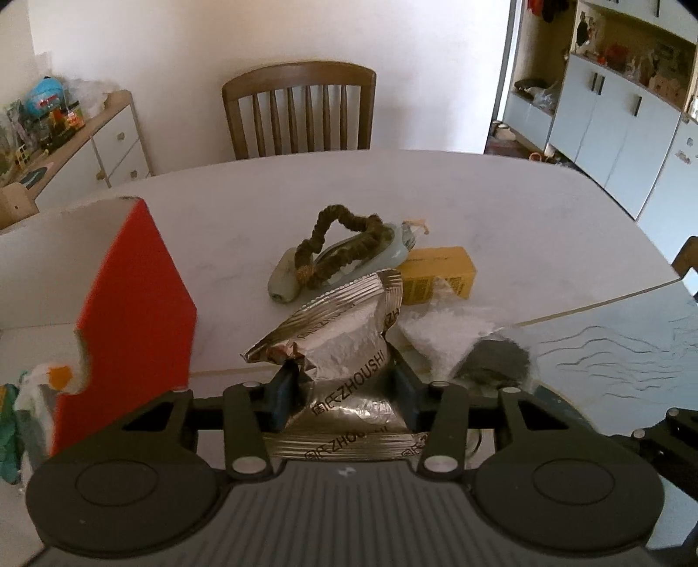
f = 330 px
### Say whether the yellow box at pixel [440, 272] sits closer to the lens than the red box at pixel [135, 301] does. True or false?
false

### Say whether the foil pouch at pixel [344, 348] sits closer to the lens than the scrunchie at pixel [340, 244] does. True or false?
true

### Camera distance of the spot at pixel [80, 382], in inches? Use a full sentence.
The camera sees the spot at pixel [80, 382] at a depth of 3.7 inches.

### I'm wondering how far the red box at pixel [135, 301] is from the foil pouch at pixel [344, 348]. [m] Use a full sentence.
From the foil pouch at pixel [344, 348] to the red box at pixel [135, 301] it is 0.111 meters.

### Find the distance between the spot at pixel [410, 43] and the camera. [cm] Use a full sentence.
From where the picture was taken, the spot at pixel [410, 43] is about 81.8 centimeters away.

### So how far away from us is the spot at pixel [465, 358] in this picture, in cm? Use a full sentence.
The range from the camera to the spot at pixel [465, 358] is 19.2 centimeters.

